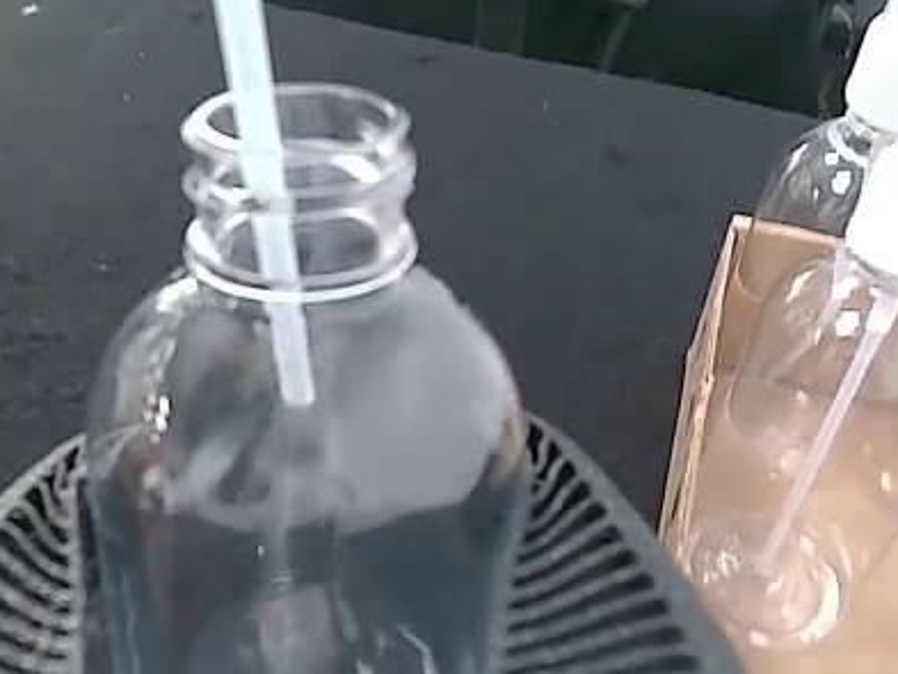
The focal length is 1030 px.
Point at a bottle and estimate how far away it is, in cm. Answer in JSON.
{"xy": [305, 558], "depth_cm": 10.2}
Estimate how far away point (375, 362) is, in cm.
10.2
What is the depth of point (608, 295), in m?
0.390
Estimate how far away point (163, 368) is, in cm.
10.5
